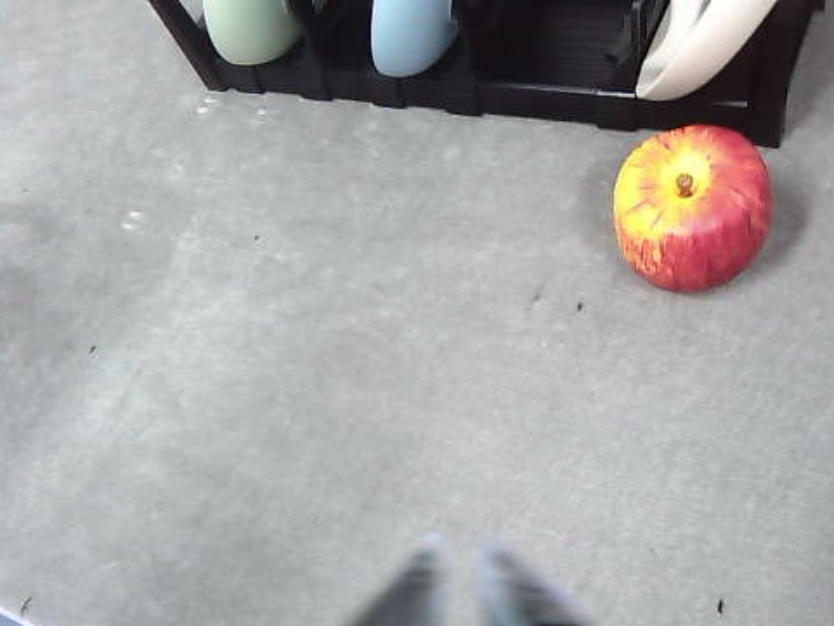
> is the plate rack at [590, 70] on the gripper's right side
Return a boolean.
True
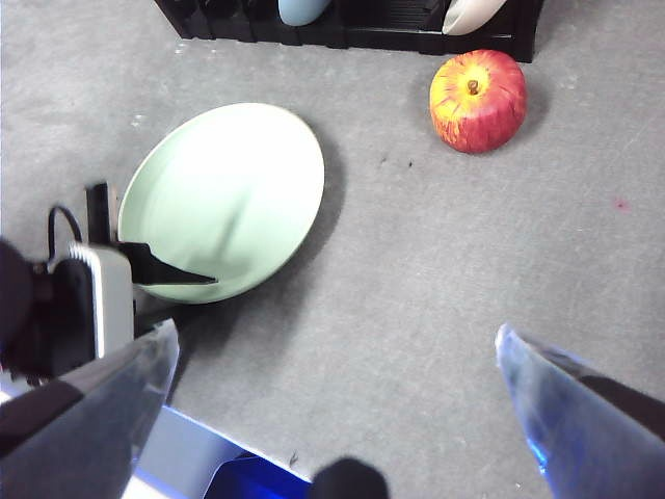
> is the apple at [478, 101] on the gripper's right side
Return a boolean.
True
